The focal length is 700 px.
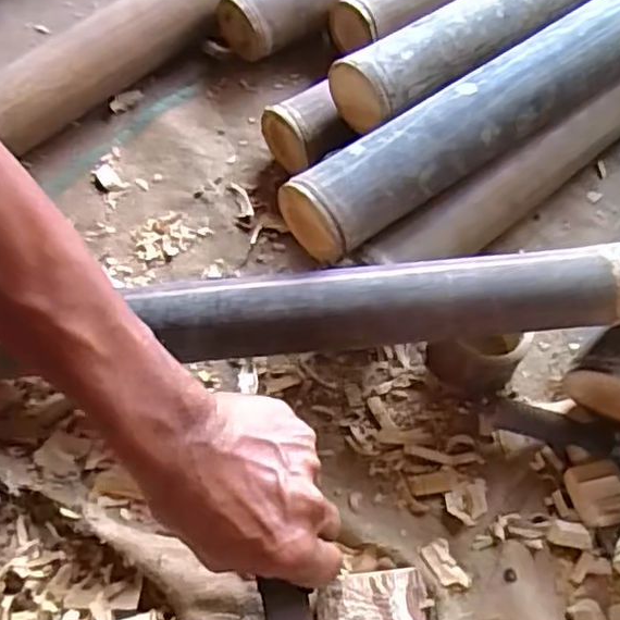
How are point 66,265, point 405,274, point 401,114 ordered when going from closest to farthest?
point 66,265
point 405,274
point 401,114

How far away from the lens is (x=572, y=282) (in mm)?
493

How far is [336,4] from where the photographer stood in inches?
27.53

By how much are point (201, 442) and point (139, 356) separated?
5.8cm

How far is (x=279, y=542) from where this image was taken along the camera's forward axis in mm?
385

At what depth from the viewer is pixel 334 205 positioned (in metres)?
0.52

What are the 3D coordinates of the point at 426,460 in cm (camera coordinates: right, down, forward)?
(9.5, 11.8, 56.9)

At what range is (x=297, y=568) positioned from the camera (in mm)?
389

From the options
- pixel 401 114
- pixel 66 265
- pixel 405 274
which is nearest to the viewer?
pixel 66 265

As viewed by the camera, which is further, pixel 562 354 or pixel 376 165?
pixel 562 354

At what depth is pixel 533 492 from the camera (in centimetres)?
56.1

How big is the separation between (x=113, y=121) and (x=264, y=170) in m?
0.17

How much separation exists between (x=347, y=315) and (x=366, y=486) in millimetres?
145

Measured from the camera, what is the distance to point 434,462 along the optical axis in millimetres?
568

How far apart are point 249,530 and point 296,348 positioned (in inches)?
6.79

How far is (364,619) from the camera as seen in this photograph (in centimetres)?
46.6

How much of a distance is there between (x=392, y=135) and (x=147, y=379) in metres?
0.29

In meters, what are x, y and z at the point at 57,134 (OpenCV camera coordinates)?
(-0.255, -0.181, 0.707)

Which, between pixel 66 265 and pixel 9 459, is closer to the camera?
pixel 66 265

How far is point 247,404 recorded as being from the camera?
42.1cm

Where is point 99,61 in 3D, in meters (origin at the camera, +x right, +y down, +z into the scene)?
(-0.205, -0.246, 0.673)

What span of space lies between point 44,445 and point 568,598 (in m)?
0.41
